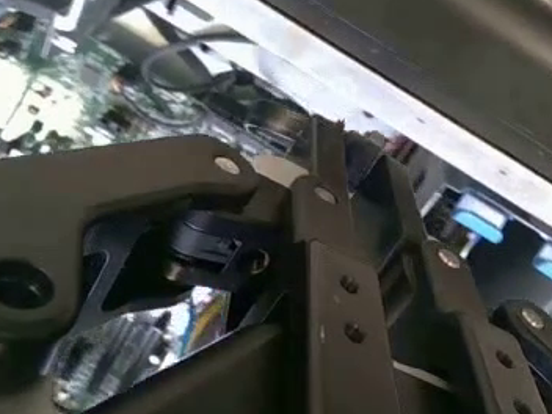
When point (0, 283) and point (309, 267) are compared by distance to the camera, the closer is point (0, 283).
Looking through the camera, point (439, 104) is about 0.167 metres away.
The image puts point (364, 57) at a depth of 0.167 metres.
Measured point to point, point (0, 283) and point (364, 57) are 0.120 metres apart.
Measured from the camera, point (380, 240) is 0.138 metres away.
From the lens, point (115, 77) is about 0.342 metres away.
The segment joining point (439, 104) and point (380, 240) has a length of 0.051 metres.
